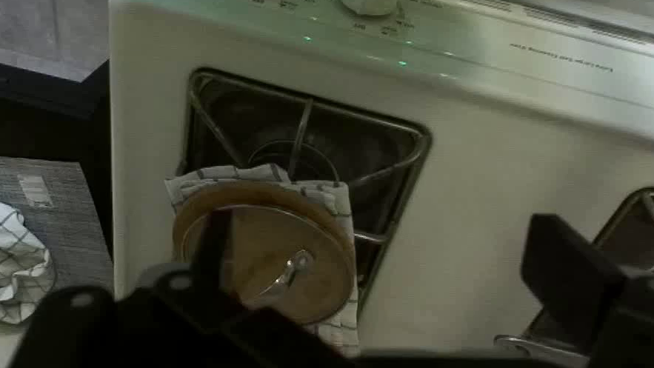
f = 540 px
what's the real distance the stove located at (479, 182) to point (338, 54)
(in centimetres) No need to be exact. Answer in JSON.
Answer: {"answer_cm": 17}
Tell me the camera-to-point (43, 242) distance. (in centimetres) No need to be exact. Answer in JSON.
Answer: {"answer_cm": 89}
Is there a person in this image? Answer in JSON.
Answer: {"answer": false}
